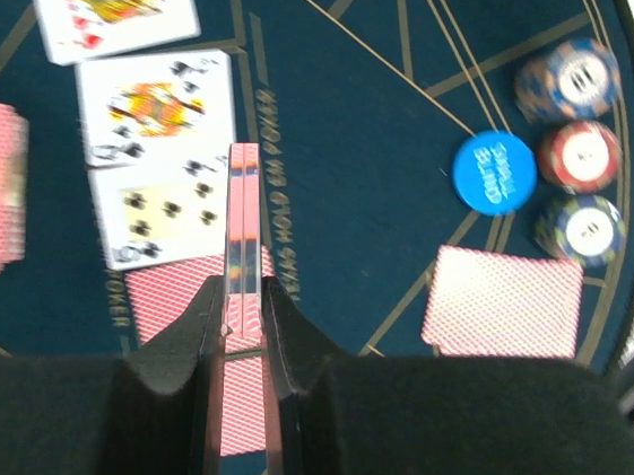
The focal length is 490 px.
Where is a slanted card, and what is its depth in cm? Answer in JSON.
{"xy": [154, 96], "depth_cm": 29.2}
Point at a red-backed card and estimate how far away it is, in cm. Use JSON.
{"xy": [503, 298], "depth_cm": 31.0}
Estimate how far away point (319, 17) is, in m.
0.290
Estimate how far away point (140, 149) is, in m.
0.295
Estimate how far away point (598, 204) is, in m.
0.282
